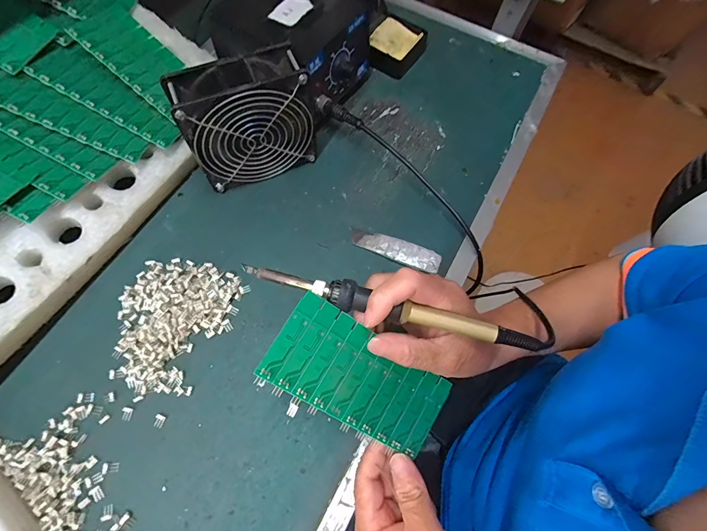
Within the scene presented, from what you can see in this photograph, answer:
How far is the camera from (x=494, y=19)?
683 millimetres

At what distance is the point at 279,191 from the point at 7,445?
320 mm

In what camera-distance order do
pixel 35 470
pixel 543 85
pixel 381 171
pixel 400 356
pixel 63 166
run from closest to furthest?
1. pixel 400 356
2. pixel 35 470
3. pixel 63 166
4. pixel 381 171
5. pixel 543 85

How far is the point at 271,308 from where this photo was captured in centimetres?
34.6

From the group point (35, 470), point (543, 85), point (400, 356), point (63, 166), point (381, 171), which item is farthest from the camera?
point (543, 85)

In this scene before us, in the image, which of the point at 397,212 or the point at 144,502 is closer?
the point at 144,502

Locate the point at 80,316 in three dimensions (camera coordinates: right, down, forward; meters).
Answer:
(-0.254, 0.047, 0.331)

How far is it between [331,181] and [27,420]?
0.352m

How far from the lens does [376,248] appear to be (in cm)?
37.0

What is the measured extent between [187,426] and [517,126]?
482 millimetres

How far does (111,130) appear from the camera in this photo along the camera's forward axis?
13.40 inches

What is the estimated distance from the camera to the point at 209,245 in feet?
1.196

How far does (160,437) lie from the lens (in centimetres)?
30.1

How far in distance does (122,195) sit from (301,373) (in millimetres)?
261

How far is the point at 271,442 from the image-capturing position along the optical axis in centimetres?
30.4

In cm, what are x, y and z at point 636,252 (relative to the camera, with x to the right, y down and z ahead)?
(26.7, -1.2, 33.7)

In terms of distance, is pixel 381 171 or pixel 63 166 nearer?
pixel 63 166

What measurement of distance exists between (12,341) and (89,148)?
7.04 inches

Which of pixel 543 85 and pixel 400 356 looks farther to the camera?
pixel 543 85

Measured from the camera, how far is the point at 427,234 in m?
0.383

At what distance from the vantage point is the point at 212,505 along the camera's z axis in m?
0.287

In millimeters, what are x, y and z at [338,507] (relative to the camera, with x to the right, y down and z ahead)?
(-12, 196, 288)
